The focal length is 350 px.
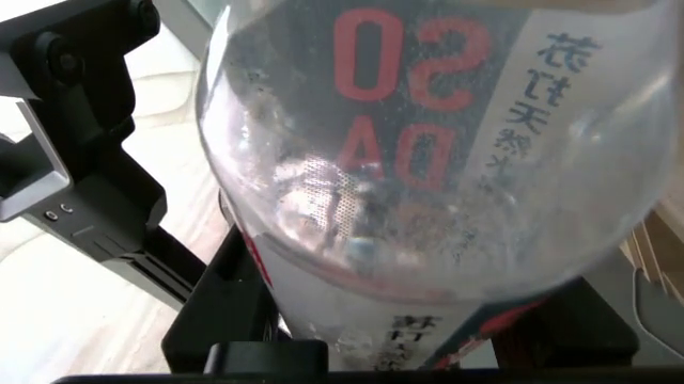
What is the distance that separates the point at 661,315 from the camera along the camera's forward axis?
39.12 inches

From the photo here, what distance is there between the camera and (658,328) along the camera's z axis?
3.207 feet

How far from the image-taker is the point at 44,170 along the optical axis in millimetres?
228

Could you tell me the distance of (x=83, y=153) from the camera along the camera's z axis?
0.712 feet

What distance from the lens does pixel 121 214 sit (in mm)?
253

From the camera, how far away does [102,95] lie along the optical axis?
205 millimetres

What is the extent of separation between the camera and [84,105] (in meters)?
0.198
